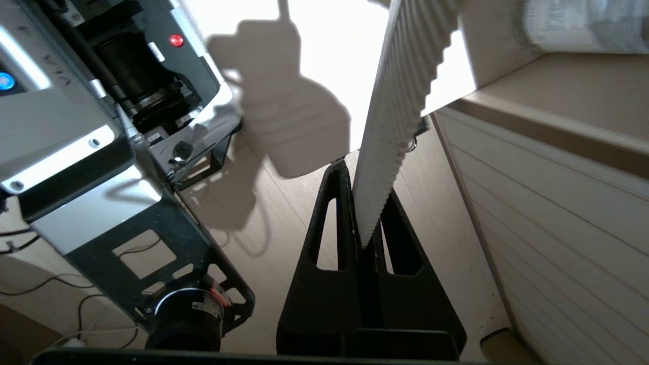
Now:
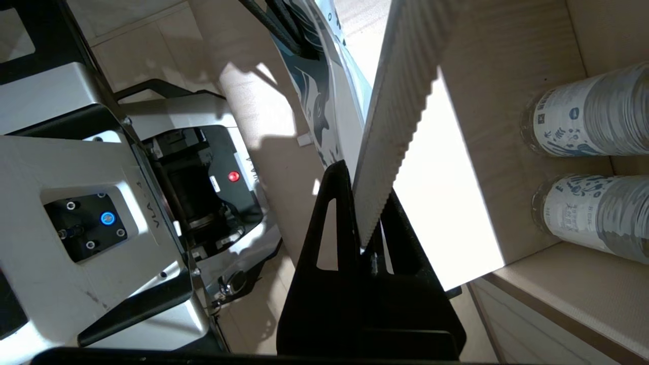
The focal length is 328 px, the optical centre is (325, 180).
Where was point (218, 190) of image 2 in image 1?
[162, 60]
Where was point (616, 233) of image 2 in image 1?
[610, 20]
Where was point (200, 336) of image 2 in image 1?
[153, 203]
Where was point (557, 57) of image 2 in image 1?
out of view
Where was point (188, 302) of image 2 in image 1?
[133, 169]
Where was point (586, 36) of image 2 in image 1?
out of view
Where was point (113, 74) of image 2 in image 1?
out of view
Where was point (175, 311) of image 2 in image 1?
[121, 179]
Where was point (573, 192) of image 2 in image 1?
out of view
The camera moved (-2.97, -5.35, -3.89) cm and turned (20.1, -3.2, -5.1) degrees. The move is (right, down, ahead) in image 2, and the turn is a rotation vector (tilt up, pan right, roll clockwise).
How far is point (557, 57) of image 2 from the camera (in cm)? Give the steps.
Match in image 1: out of view, so can't triangulate
Depth ≈ 33.6 cm
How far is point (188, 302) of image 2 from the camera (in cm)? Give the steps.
Match in image 1: (133, 169)
Lens distortion: small
Corrected for the turn = (133, 169) rotated by (-20.1, 3.2, 5.1) degrees = (146, 269)
Parallax in x = 146 - 188 = -42 px
Pixels from centre = 146 - 325 = -179 px
Depth = (focal length · move right - pixels from centre · move ahead) / parallax = (328 · (-2.97) - (-179) · (-3.89)) / (-42) = (-974.16 - 696.31) / (-42) = -1670.47 / (-42) = 39.8 cm
